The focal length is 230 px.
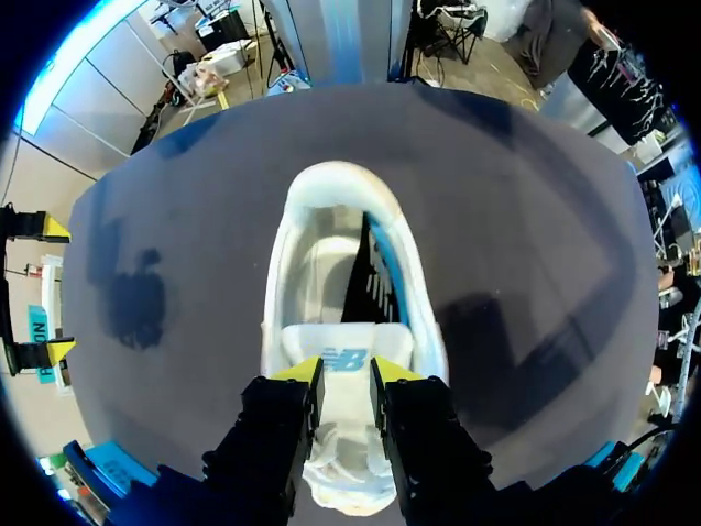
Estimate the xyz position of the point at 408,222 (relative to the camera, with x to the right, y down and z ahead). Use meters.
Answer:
(0.055, -0.038, 0.211)

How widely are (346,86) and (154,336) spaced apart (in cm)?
41.7

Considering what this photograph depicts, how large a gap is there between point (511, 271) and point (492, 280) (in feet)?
0.087

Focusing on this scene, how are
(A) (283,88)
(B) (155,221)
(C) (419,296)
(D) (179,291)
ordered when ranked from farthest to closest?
1. (A) (283,88)
2. (B) (155,221)
3. (D) (179,291)
4. (C) (419,296)

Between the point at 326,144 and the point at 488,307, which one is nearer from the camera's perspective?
the point at 488,307

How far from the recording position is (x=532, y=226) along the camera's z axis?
20.2cm

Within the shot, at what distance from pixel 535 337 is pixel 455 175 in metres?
0.196

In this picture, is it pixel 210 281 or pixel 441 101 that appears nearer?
pixel 210 281

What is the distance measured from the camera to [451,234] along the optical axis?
20.7 centimetres

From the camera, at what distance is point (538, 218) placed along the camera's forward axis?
0.203m

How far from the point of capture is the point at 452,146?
8.78 inches

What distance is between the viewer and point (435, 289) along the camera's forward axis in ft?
0.655

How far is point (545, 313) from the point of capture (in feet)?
0.607

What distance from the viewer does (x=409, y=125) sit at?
0.231m

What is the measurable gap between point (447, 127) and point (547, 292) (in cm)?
22.4

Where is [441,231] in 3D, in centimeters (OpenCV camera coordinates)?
(8.7, -3.0, 20.8)

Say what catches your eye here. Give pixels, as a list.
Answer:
- blue logo [343,359]

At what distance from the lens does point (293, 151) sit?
23.4 cm
